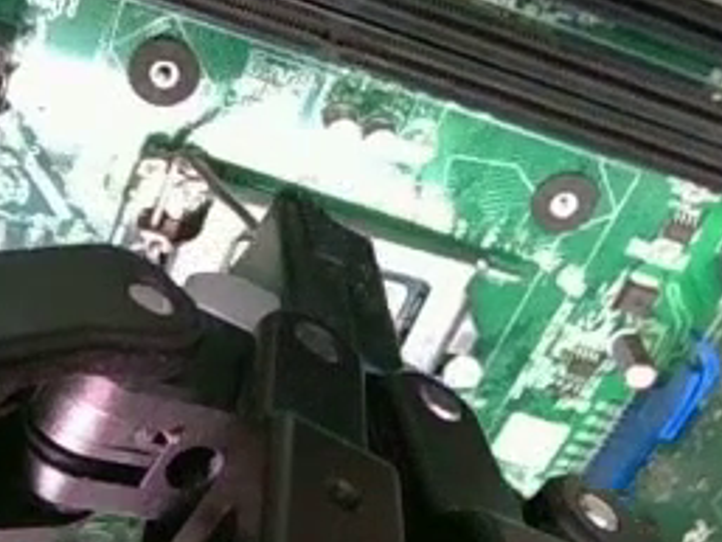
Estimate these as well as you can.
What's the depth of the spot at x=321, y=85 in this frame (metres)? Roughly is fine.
0.19 m

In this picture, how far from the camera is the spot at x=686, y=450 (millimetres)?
214 mm

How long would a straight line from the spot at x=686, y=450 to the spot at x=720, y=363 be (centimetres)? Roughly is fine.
2 cm

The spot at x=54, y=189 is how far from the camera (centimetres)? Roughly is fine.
20 cm

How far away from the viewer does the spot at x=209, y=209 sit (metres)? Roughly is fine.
0.20 m

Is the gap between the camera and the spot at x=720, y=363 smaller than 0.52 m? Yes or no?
yes

